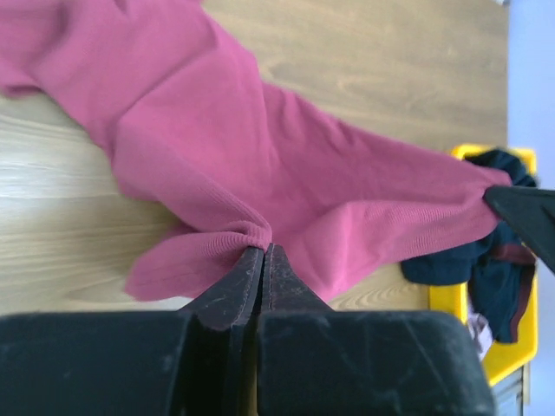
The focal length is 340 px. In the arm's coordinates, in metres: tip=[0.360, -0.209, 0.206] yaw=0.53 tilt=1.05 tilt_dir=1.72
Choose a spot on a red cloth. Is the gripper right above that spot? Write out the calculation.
Red cloth: at (255, 168)
Going straight down, the gripper lands at: (160, 240)
Gap right in the image: about 0.080 m
Gap up in the image: about 0.067 m
Image right, in the arm's axes = (cos(yaw), sin(yaw)) = (cos(0.53), sin(0.53)) = (0.863, 0.506)
Image up, in the arm's axes = (-sin(yaw), cos(yaw)) = (-0.506, 0.863)
Move = gap right * image right + gap up * image up = 0.080 * (0.863, 0.506) + 0.067 * (-0.506, 0.863) = (0.035, 0.098) m
Target = tip + move = (0.360, -0.209) + (0.035, 0.098) = (0.395, -0.111) m
Length of the move = sqrt(0.035^2 + 0.098^2) = 0.104 m
Lined up (within 0.02 m)? 0.104 >= 0.02, so no
